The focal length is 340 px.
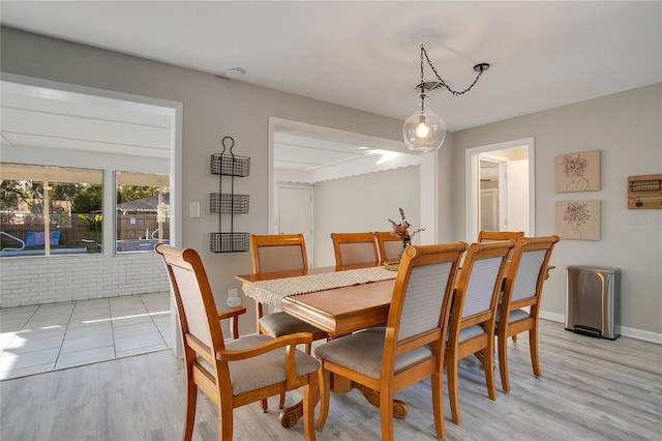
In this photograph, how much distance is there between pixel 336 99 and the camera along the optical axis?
371 centimetres

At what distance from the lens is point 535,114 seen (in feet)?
13.6

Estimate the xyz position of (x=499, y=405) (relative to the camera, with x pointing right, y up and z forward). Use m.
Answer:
(1.05, -1.15, 2.11)

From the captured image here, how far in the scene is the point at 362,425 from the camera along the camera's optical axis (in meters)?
1.90

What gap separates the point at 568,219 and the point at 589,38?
208 cm

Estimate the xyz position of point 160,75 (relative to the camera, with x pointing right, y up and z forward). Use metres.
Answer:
(-1.42, 1.21, 2.82)

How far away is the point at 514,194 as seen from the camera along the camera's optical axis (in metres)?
5.36

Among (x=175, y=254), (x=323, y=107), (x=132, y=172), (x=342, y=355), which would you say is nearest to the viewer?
(x=175, y=254)

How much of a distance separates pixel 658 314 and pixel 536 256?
2037 mm

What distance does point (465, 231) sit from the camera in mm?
4871

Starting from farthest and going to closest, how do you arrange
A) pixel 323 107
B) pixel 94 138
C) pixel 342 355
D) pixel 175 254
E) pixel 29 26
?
pixel 94 138 → pixel 323 107 → pixel 29 26 → pixel 342 355 → pixel 175 254

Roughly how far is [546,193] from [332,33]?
3.20m

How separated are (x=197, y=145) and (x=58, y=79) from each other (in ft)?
3.33

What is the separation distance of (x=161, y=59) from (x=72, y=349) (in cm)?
267

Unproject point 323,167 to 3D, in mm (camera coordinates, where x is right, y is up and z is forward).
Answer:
(-170, 1167, 7430)

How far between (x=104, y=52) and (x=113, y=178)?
11.0 ft

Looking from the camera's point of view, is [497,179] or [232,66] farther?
[497,179]

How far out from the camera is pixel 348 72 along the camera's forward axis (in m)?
3.03

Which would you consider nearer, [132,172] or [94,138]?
[94,138]

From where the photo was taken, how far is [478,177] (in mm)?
4887

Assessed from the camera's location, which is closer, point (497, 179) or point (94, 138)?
point (94, 138)

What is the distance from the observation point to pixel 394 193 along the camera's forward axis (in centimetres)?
592

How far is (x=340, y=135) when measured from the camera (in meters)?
3.93
